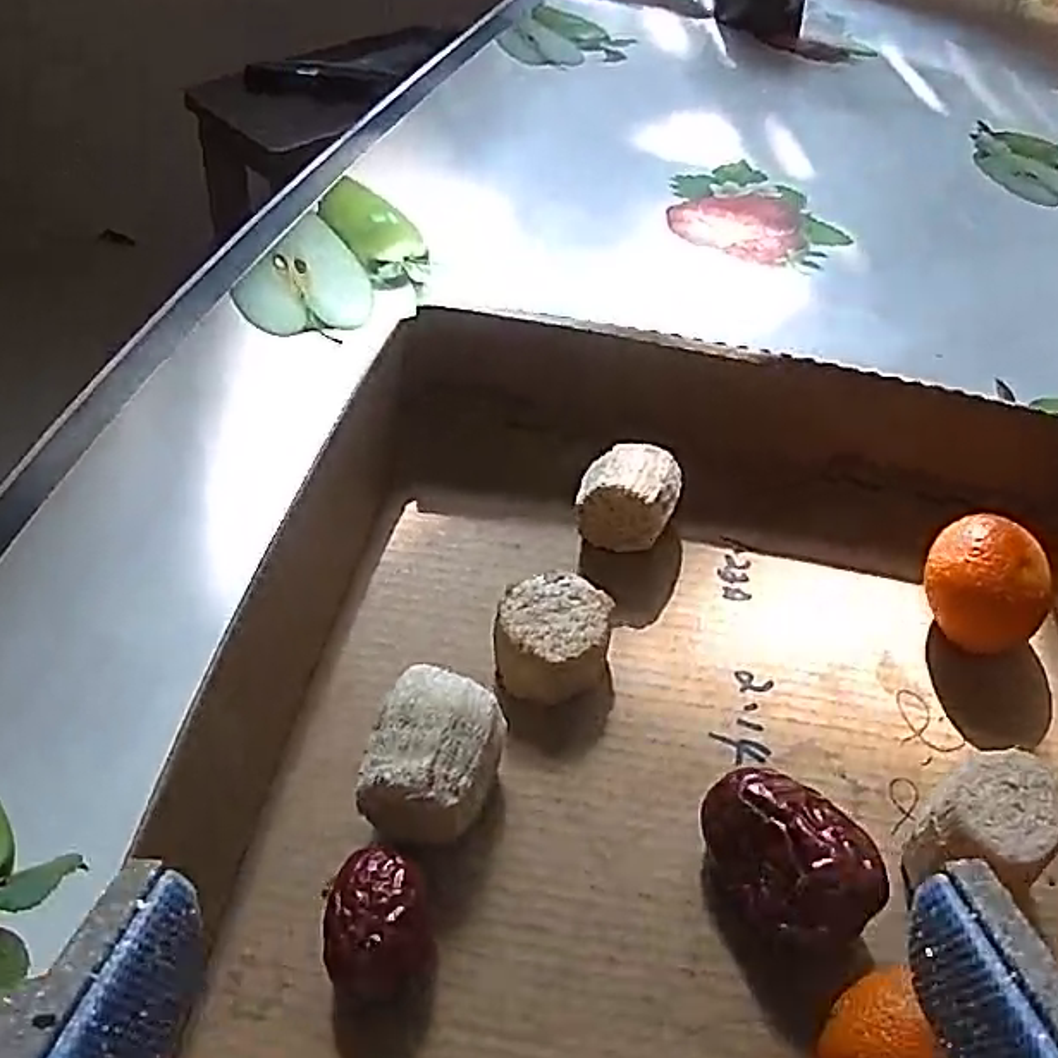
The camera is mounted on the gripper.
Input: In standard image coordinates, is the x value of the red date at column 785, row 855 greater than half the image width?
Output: yes
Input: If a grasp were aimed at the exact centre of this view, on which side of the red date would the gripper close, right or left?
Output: left
